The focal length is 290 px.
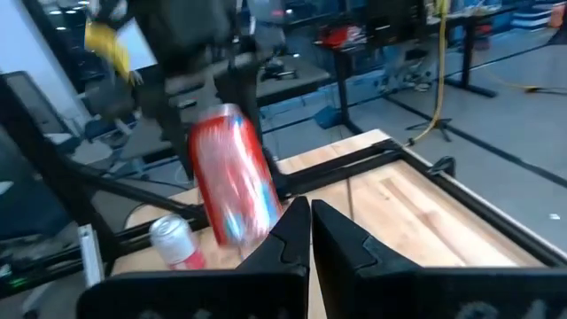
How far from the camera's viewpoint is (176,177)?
2.63 meters

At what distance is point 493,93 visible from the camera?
294.2cm

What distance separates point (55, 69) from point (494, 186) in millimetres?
3902

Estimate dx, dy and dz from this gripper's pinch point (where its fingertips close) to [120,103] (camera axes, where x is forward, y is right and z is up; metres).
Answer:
(0.119, -0.145, 0.063)

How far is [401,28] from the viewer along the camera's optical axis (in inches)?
92.59

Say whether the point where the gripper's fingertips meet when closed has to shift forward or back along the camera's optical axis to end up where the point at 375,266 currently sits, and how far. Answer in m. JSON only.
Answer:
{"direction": "back", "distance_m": 0.050}

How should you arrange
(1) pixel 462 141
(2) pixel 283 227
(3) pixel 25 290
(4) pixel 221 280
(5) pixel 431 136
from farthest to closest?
(5) pixel 431 136
(1) pixel 462 141
(3) pixel 25 290
(2) pixel 283 227
(4) pixel 221 280

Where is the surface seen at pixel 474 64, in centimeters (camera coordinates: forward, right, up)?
(367.6, 238.8, 122.8)

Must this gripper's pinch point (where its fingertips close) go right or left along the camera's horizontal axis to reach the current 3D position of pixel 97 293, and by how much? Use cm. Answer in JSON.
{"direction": "left", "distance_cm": 3.4}

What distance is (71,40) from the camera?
2.95m

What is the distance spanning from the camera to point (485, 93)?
2983 mm

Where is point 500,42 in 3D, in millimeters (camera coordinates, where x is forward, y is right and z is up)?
(4177, 3107, 1709)

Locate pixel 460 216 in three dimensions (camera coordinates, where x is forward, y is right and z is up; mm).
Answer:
(550, 330, -110)

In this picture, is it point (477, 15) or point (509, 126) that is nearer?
point (509, 126)

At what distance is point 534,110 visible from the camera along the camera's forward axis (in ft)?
8.15

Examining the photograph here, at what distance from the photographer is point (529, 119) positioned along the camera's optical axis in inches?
93.71

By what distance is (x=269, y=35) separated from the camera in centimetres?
28.1

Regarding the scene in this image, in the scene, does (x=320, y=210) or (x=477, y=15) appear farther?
(x=477, y=15)

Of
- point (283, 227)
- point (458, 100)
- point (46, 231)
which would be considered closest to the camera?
point (283, 227)

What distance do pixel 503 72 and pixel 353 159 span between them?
3582 millimetres

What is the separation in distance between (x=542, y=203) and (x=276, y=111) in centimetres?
277.5

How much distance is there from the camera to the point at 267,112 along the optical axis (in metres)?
3.71

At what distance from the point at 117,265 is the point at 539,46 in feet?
16.67

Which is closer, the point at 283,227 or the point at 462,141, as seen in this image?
the point at 283,227

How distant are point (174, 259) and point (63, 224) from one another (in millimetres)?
1419

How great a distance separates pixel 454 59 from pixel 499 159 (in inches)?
84.81

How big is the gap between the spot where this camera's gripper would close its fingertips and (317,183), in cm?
61.7
